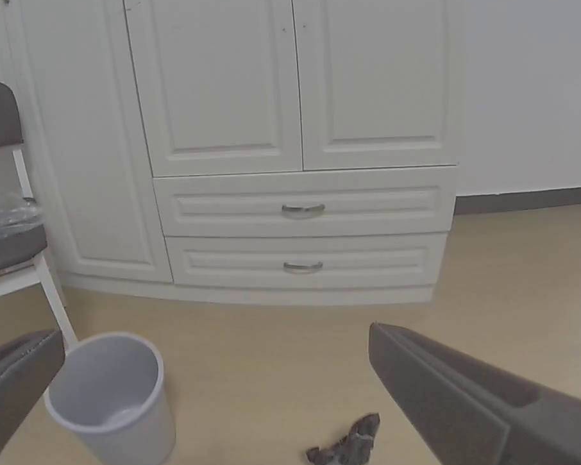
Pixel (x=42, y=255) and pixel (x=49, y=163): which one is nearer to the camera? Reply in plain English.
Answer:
Pretty sure it's pixel (x=42, y=255).
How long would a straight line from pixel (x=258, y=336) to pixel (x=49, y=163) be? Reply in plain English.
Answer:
I'd say 80.5 centimeters.
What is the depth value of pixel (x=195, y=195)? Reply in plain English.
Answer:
Maybe 85.1 centimeters.
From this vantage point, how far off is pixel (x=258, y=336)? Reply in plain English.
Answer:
I'd say 95.2 centimeters.
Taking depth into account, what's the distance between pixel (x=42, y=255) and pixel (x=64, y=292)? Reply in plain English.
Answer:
I'd say 59.4 centimeters.
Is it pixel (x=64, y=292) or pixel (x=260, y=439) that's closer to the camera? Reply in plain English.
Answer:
That would be pixel (x=260, y=439).
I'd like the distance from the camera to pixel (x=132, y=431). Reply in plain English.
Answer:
I'd say 48.4 centimeters.
